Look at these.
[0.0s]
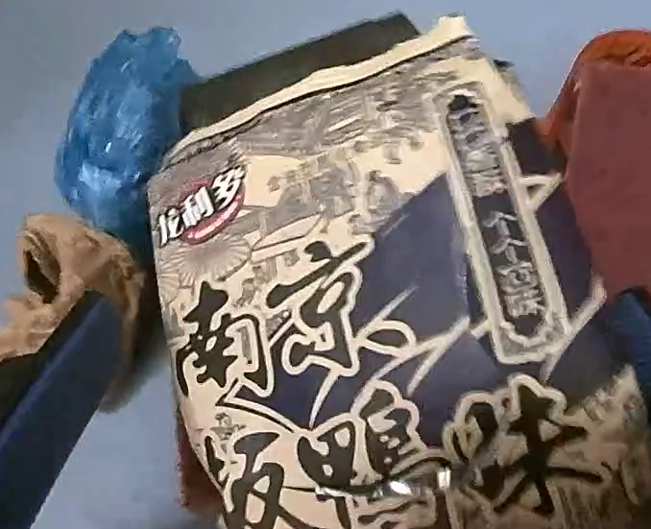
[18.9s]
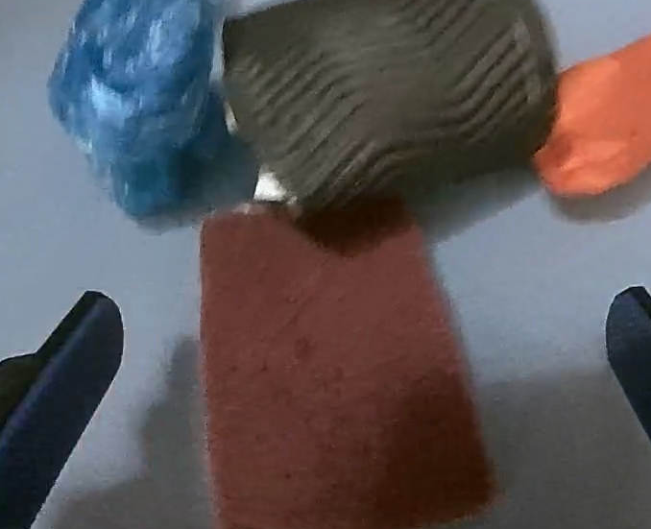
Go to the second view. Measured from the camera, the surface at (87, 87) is 12.4 cm away.
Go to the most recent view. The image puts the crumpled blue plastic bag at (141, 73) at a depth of 11.7 cm.
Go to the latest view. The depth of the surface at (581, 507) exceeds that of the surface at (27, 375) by 3.1 cm.
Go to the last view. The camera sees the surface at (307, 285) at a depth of 13.7 cm.
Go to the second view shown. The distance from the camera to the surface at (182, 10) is 11.2 cm.
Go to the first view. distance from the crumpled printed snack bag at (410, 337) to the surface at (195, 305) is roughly 4.5 cm
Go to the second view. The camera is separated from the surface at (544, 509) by 11.6 cm.
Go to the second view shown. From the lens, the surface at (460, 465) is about 11.6 cm away.
